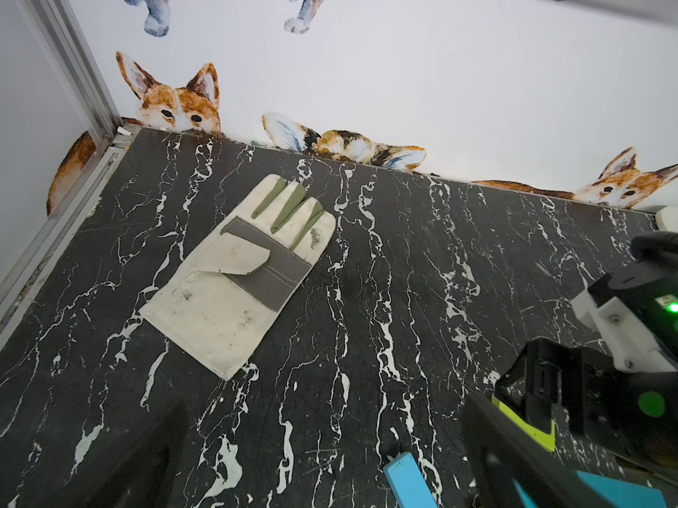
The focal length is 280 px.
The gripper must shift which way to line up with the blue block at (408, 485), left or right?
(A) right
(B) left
A
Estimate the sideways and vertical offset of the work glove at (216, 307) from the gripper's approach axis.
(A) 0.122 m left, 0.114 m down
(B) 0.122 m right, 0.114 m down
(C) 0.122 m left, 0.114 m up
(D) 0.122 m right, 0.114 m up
A
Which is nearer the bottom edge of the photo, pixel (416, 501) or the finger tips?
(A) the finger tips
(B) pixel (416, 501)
B
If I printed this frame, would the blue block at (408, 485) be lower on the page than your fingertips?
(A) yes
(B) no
A
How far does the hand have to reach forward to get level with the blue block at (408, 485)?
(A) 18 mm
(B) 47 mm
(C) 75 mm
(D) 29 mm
C
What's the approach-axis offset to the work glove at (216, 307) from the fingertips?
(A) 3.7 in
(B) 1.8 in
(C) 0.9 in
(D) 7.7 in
D
